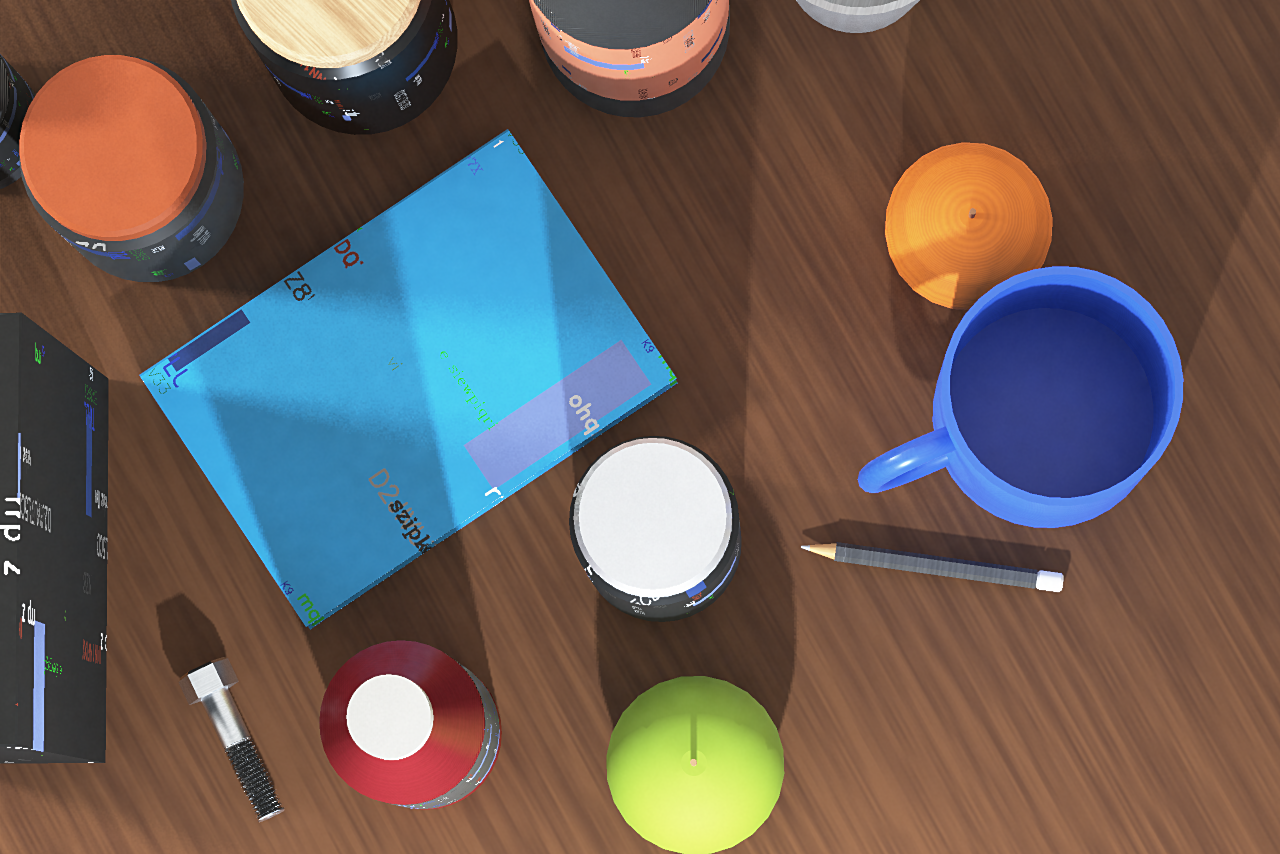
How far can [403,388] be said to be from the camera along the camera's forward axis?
71.81 inches

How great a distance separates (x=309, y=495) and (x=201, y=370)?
65 mm

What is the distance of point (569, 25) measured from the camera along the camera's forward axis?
1.677 meters

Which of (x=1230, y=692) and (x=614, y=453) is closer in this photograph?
(x=614, y=453)

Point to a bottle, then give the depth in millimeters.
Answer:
(410, 726), 1654 millimeters

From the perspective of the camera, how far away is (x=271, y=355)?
182.7 cm

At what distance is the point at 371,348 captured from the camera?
5.991ft

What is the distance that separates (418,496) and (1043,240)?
0.263 meters

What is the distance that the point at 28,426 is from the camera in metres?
1.646

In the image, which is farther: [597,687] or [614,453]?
[597,687]

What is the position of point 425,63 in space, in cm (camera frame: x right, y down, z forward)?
(-8.2, -13.9, 177.5)

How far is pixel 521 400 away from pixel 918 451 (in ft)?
0.565

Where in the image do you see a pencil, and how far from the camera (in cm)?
(940, 566), 182.1 cm

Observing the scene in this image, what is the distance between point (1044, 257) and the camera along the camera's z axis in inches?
70.94

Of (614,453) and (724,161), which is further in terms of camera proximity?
(724,161)

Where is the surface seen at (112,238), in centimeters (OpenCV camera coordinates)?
(-19.7, -7.0, 174.0)

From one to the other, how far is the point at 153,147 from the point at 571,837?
0.318 m

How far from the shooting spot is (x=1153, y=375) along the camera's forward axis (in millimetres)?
1804

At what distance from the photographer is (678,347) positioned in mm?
1839
